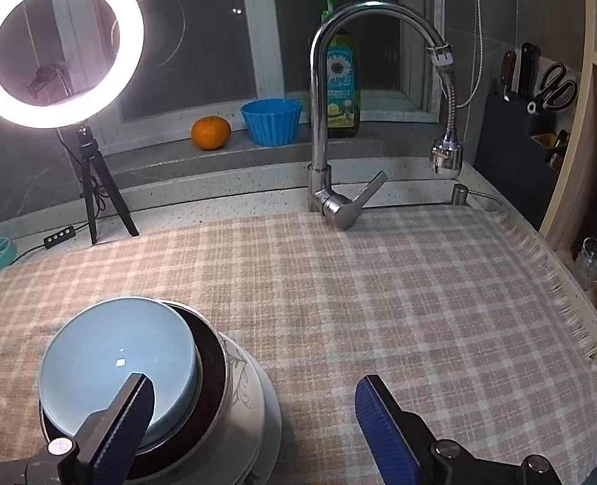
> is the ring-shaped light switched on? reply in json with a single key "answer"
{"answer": "yes"}
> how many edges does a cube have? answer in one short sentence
a cube has 12 edges.
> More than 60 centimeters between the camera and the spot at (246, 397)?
no
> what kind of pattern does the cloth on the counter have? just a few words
checked plaid
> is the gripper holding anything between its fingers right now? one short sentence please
no, the fingers are spread open with nothing held between them.
